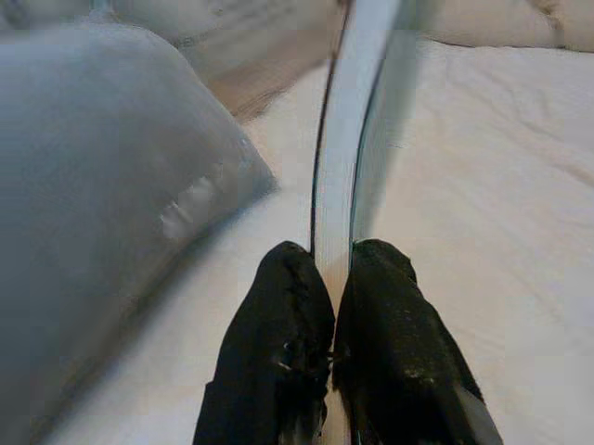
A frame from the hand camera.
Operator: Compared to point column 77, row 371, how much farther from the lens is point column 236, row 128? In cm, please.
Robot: 14.0 cm.
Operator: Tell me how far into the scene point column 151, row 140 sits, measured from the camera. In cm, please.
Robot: 28.4 cm.
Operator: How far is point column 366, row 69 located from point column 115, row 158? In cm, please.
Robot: 22.7 cm.
